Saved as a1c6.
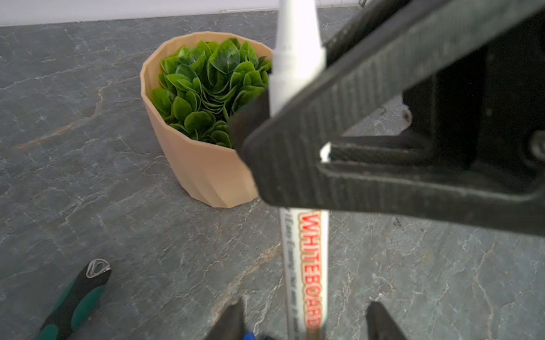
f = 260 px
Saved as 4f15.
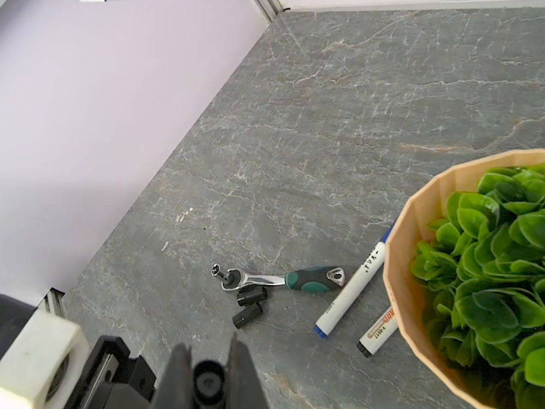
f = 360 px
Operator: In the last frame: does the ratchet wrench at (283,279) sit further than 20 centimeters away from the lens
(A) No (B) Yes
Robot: B
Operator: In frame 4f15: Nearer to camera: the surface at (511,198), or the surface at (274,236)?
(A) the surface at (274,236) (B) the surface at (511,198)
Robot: B
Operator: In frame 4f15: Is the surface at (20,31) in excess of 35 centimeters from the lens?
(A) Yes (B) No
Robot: A
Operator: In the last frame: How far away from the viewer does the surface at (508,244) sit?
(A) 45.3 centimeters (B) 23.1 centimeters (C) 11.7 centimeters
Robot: B
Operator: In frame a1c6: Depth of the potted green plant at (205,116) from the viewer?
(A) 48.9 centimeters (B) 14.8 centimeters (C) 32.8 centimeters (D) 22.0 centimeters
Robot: D
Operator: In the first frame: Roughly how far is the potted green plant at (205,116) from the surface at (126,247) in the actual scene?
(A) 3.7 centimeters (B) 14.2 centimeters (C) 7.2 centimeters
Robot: B
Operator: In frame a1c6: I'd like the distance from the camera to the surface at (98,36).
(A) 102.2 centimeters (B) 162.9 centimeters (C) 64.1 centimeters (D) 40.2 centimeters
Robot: D
